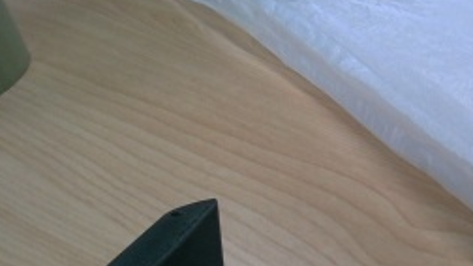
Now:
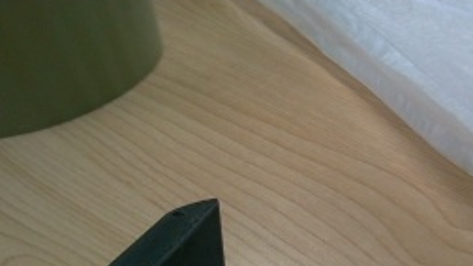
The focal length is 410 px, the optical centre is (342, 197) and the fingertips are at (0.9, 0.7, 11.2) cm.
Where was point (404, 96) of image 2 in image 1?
[363, 101]
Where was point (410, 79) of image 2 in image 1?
[366, 84]
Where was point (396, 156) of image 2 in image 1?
[357, 160]
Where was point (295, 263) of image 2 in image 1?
out of view
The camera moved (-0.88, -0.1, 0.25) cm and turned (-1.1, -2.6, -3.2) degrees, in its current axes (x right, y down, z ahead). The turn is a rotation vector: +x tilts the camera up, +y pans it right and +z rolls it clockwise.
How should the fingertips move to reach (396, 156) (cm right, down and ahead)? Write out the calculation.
Same point in image 1: (357, 160)
Lens distortion: small
With the camera's turn undone = (357, 160) rotated by (1.1, 2.6, 3.2) degrees = (378, 153)
Parallax in x = 378 - 396 = -18 px
Pixels from centre = 378 - 342 = 36 px
Depth = (focal length * move right - pixels from centre * move ahead) / parallax = (410 * (-0.88) - 36 * 0.25) / (-18) = (-360.8 - 9) / (-18) = -369.8 / (-18) = 20.5 cm
Right of the camera = (x - centre x) * depth / focal length = (396 - 342) * 20.5 / 410 = 2.7 cm
Down from the camera = (y - centre y) * depth / focal length = (156 - 197) * 20.5 / 410 = -2.0 cm
From the fingertips = (right, down, depth) - fingertips = (2.7, -2.0, 20.5) - (0.9, 0.7, 11.2) = (1.8, -2.7, 9.3) cm
Would closing now pinch that exact spot? no
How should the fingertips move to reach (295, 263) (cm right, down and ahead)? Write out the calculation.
Same point in image 1: out of view, so can't triangulate
Depth ≈ 16.4 cm
Right of the camera = (x - centre x) * depth / focal length = (295 - 342) * 16.4 / 410 = -1.9 cm
Down from the camera = (y - centre y) * depth / focal length = (263 - 197) * 16.4 / 410 = 2.6 cm
From the fingertips = (right, down, depth) - fingertips = (-1.9, 2.6, 16.4) - (0.9, 0.7, 11.2) = (-2.8, 1.9, 5.2) cm
Would closing now pinch that exact spot? no
